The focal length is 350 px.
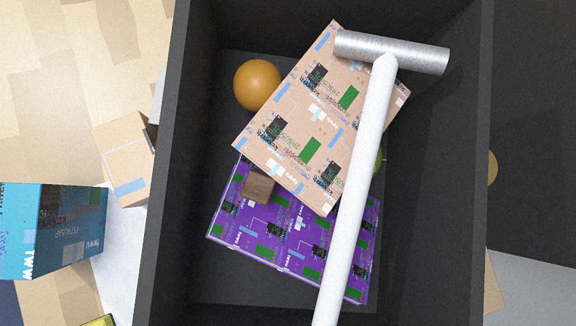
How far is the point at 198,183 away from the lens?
46.5cm

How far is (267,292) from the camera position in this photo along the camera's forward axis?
501mm

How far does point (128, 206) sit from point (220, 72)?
0.765 feet

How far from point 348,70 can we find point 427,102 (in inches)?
4.75

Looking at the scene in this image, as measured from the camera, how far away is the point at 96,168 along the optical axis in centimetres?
49.5

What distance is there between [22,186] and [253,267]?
0.968 feet

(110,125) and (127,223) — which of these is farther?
(127,223)

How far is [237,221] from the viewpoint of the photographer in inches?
14.49

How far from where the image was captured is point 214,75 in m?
0.514

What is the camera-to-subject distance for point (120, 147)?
426 millimetres

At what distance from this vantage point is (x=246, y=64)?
16.81 inches

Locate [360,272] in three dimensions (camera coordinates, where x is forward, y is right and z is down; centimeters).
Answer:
(43.1, 9.0, 13.6)

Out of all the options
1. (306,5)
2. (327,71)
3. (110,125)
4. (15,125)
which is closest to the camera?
(327,71)

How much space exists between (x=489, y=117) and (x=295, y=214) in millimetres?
225

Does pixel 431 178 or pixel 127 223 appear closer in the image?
pixel 431 178

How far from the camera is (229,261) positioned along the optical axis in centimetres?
49.9

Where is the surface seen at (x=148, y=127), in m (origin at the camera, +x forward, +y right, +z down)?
(0.447, -0.181, -0.046)

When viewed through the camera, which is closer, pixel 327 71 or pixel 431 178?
pixel 327 71

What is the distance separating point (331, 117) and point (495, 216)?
2.080ft

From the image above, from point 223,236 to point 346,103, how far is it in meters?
0.189

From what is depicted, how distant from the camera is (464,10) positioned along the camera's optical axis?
0.367 meters

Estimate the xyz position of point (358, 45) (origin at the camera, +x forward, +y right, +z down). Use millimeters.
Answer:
(342, 70, -117)

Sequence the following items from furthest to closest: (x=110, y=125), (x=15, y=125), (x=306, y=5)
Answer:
1. (x=15, y=125)
2. (x=110, y=125)
3. (x=306, y=5)
